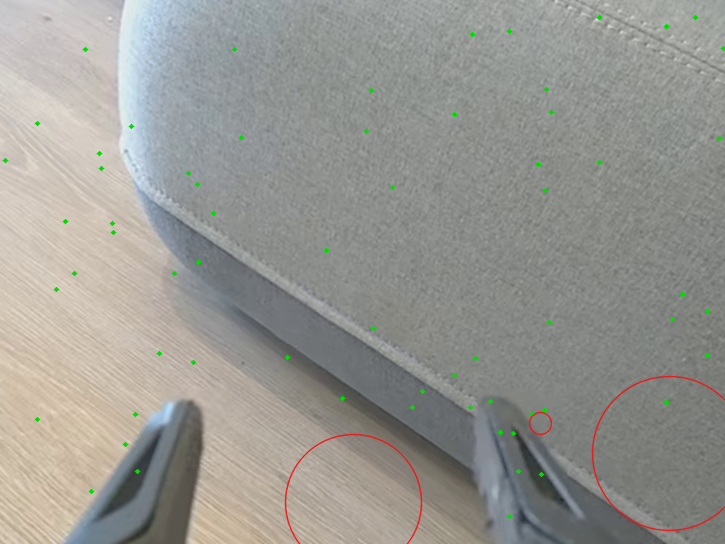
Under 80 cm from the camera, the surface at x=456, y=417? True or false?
true
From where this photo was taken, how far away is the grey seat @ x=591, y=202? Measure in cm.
Roughly 33.7 cm.
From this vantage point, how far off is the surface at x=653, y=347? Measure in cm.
The surface at x=653, y=347 sits about 34.5 cm away.
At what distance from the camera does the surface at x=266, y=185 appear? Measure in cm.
The depth is 43.0 cm.
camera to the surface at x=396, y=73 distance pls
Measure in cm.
The surface at x=396, y=73 sits about 36.3 cm away.
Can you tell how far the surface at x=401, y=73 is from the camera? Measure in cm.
36.1 cm, roughly.
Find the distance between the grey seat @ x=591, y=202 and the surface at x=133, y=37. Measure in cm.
They're about 30.7 cm apart.
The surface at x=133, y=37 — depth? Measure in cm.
45.3 cm or so.
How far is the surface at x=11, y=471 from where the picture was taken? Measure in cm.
Its depth is about 42.9 cm.
